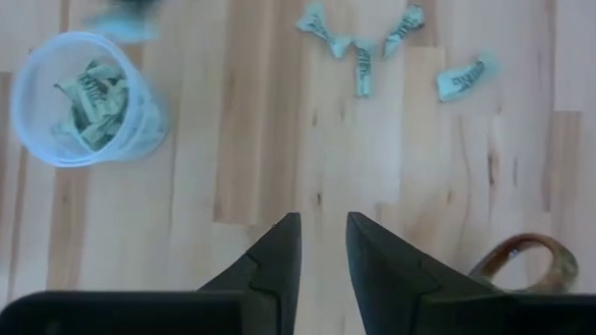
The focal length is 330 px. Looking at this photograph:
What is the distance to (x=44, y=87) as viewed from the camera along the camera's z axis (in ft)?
0.89

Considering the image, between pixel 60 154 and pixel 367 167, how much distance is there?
10.28 inches

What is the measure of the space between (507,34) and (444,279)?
32.6 cm

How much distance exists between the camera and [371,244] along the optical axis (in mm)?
81

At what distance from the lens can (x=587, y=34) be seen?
0.982ft

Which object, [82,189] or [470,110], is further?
[82,189]

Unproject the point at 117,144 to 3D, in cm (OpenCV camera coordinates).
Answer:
(-13.9, -1.8, 25.0)

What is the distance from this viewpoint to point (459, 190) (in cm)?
30.3

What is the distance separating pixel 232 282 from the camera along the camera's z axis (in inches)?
2.42

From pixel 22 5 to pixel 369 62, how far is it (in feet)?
1.26

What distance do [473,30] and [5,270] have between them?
532 millimetres

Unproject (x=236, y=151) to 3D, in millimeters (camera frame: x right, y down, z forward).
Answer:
(-60, -16, 325)

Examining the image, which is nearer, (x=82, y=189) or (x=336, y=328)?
(x=336, y=328)

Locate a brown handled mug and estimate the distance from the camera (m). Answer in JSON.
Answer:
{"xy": [525, 265], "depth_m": 0.294}

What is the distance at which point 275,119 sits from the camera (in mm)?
323

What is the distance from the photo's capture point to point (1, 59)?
14.02 inches

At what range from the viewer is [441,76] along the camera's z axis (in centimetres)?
30.2
